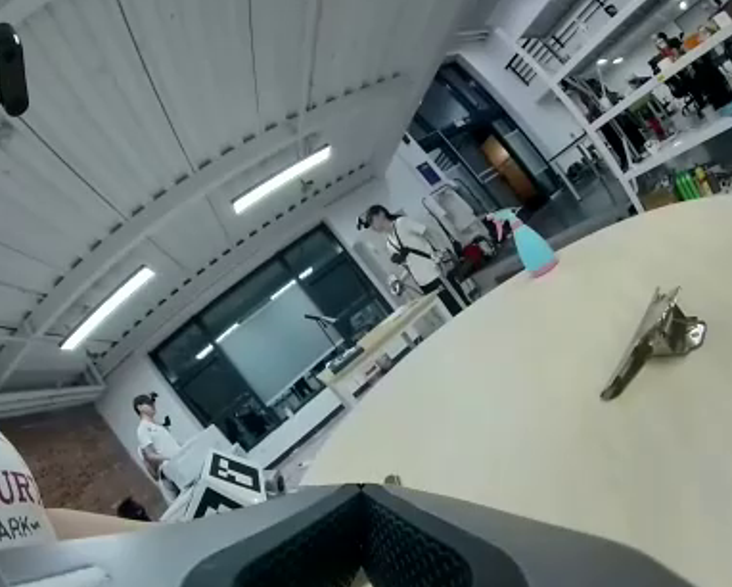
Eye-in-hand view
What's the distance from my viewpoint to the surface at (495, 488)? around 0.22 meters
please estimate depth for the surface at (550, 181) around 5.55 meters
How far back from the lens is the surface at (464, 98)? around 5.42 meters
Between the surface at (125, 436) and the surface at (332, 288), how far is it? around 3.87 meters
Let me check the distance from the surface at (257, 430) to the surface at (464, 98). around 7.27 meters
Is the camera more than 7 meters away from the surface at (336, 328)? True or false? false
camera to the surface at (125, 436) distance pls around 3.20 meters
